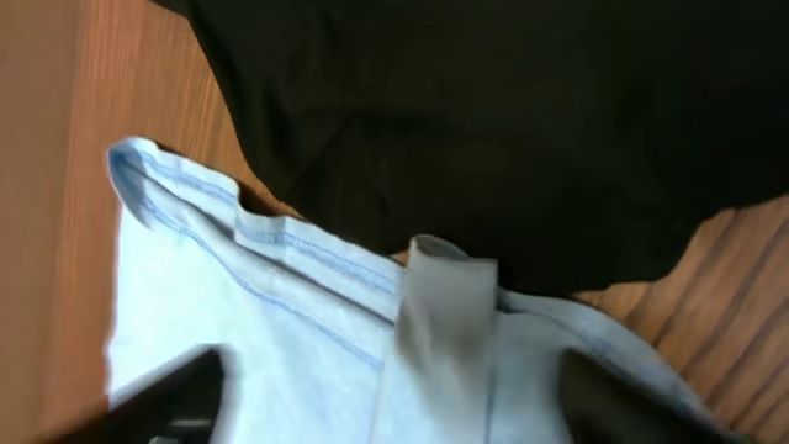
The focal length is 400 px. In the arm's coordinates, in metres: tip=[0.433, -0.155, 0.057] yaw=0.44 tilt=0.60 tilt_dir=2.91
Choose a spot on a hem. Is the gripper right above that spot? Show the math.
Hem: at (285, 248)
Spot straight below the gripper: (465, 307)
Gap right in the picture: about -0.093 m
Gap up in the picture: about 0.014 m
Picture right, in the arm's axes = (cos(yaw), sin(yaw)) = (cos(0.44), sin(0.44)) = (0.905, 0.426)
Picture up, in the arm's axes = (-sin(yaw), cos(yaw)) = (-0.426, 0.905)
Move = gap right * picture right + gap up * picture up = -0.093 * (0.905, 0.426) + 0.014 * (-0.426, 0.905) = (-0.090, -0.027) m
Target = tip + move = (0.433, -0.155) + (-0.090, -0.027) = (0.343, -0.182) m
Length of the move = sqrt((-0.090)^2 + (-0.027)^2) = 0.094 m
Lined up (within 0.02 m)? 0.094 >= 0.02, so no
